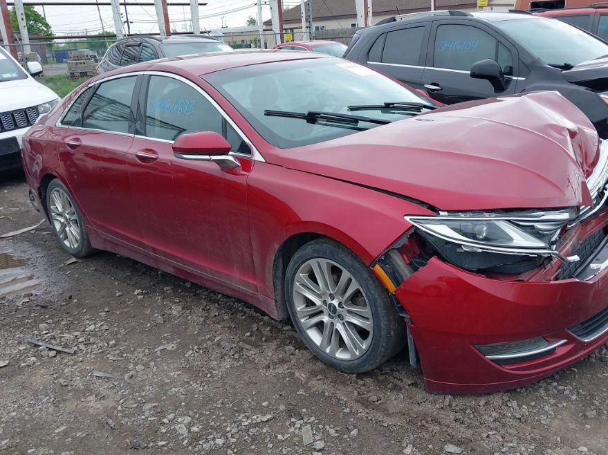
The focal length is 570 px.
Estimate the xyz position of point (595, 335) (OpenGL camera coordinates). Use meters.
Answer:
(1.38, -0.51, -2.64)

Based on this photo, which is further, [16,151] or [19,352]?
[16,151]

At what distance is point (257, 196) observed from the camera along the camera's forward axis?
123 inches

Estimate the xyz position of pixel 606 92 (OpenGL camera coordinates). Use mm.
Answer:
(2655, 1186, -4943)

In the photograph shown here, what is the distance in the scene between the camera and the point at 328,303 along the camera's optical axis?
9.74 feet

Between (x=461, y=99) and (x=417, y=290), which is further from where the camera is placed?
(x=461, y=99)

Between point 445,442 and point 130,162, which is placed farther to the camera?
point 130,162

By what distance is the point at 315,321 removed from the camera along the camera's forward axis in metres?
3.09

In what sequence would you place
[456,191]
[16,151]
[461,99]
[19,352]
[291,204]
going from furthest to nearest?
[16,151] → [461,99] → [19,352] → [291,204] → [456,191]

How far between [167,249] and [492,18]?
417cm

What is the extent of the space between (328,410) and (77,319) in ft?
7.03

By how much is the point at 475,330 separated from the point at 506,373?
281 millimetres

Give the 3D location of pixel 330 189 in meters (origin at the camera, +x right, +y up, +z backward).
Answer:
(0.13, 0.19, -2.81)

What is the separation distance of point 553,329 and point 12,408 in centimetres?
275

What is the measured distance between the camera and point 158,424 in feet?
9.25

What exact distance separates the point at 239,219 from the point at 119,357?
114cm

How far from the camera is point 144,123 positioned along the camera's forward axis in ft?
13.2

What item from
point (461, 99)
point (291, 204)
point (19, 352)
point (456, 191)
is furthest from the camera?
point (461, 99)

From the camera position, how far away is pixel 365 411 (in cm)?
274

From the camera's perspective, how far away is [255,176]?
315cm

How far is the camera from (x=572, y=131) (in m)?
2.99

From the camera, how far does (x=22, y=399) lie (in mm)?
3158

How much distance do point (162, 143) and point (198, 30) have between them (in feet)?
77.7
